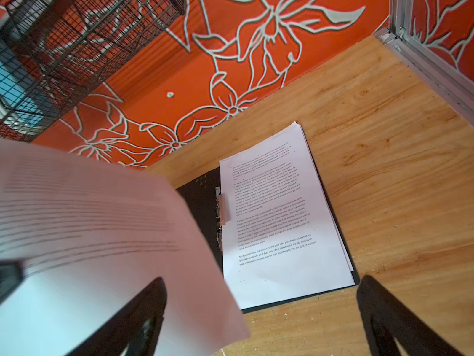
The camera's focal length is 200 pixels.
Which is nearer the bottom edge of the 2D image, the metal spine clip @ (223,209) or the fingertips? The fingertips are nearer the bottom of the 2D image than the metal spine clip @ (223,209).
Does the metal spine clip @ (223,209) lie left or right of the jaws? That's left.
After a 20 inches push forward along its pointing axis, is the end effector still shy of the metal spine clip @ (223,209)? No.
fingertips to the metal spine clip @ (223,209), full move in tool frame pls Move the gripper 3.2 inches to the left, 6.9 inches down and 11.5 inches forward.
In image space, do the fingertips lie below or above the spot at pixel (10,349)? The fingertips appear above the spot at pixel (10,349) in the photo.
